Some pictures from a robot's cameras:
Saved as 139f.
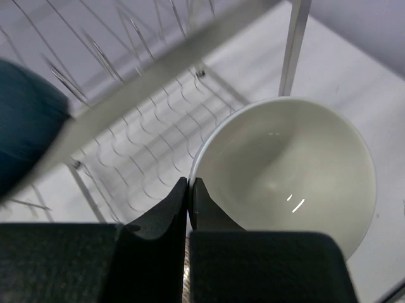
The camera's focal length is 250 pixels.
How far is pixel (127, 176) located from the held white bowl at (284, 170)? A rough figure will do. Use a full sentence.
The straight-line distance between pixel (127, 176) and the held white bowl at (284, 170) is 43 cm.
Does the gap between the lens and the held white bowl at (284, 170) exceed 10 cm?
yes
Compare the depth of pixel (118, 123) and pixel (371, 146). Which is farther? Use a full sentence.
Given pixel (118, 123) and pixel (371, 146), the farther one from the lens is pixel (118, 123).
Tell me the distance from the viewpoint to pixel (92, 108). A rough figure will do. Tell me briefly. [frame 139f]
The image puts pixel (92, 108) at a depth of 17 cm.
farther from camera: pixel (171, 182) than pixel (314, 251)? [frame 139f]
yes
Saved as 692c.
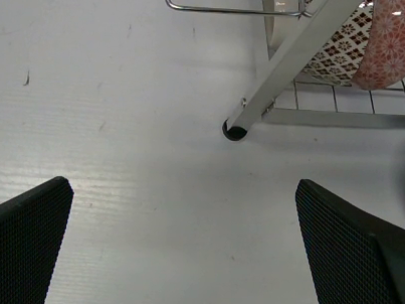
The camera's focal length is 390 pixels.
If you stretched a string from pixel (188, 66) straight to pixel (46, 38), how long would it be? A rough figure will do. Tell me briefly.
distance from pixel (188, 66) to pixel (46, 38) is roughly 14 cm
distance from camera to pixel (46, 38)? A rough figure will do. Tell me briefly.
The z-distance from the camera to pixel (46, 38) is 36 cm.
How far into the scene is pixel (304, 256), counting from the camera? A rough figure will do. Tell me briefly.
Pixel (304, 256) sits 36 cm from the camera.
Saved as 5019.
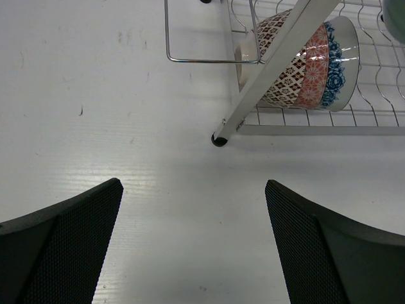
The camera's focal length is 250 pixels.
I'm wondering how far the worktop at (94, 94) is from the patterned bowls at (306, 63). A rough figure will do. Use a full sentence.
Taking depth into account, the patterned bowls at (306, 63) and the worktop at (94, 94) are 28 cm apart.
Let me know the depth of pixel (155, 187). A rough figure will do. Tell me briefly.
The camera sees pixel (155, 187) at a depth of 33 cm.
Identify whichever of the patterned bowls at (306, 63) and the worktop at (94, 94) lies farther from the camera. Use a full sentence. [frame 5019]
From the camera's viewpoint, the farther of the patterned bowls at (306, 63) and the worktop at (94, 94) is the worktop.
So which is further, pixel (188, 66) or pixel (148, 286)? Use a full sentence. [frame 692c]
As for pixel (188, 66) and pixel (148, 286), the farther away is pixel (188, 66).
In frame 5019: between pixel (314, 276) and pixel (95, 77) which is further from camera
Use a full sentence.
Comparing pixel (314, 276) with pixel (95, 77), the object at greater depth is pixel (95, 77).
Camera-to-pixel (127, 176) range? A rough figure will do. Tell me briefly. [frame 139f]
Pixel (127, 176) sits 55 cm from the camera.
